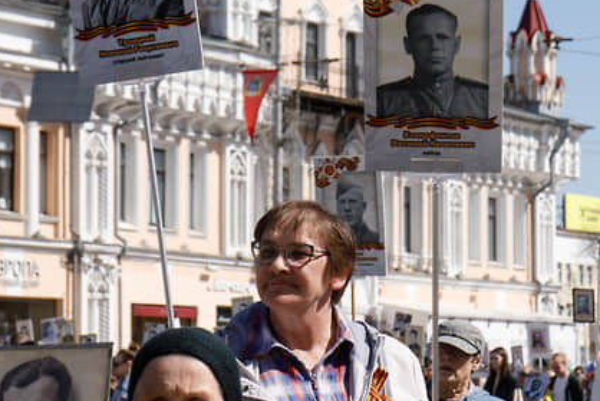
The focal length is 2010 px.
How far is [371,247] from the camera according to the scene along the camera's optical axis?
719 inches

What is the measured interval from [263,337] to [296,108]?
46.5 metres

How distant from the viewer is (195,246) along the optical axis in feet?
161

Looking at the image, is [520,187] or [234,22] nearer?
[234,22]

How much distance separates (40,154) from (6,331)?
15.8 ft

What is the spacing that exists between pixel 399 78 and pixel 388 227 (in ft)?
162

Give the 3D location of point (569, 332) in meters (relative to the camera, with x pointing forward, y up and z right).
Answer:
(57.49, -3.76, 7.66)

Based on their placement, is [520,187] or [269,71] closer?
[269,71]

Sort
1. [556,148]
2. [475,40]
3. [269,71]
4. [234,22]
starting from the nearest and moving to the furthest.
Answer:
[475,40] → [269,71] → [234,22] → [556,148]

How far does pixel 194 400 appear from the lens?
13.1ft

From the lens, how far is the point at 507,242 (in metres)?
62.5

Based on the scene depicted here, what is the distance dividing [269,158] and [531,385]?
27602mm

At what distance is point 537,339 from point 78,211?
431 inches

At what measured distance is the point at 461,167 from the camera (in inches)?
241

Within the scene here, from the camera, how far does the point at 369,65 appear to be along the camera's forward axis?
20.4 ft

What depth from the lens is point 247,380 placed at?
516 cm

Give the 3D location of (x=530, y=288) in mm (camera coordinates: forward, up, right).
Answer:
(63714, -2766, 7266)

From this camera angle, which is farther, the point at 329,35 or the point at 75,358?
the point at 329,35

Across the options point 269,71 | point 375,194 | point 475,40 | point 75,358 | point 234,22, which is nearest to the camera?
point 75,358

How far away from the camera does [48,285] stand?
44.1 metres

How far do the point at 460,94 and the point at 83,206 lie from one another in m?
39.3

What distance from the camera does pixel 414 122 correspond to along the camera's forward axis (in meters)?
6.23

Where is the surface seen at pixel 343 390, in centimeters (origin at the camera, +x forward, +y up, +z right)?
(535, -50, 12)
